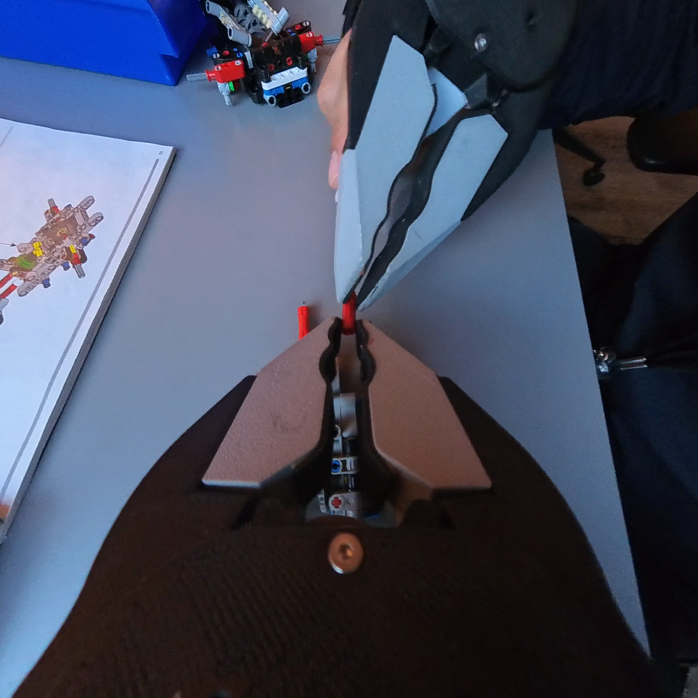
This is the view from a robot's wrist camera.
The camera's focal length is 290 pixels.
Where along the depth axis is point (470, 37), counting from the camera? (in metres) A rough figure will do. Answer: 0.11 metres.
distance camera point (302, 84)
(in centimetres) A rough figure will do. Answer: 24 centimetres.
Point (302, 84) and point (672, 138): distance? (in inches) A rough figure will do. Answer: 14 inches.
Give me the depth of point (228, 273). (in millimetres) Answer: 202 millimetres.
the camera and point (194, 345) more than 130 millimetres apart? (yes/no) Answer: Yes.
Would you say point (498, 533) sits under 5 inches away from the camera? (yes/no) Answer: Yes.
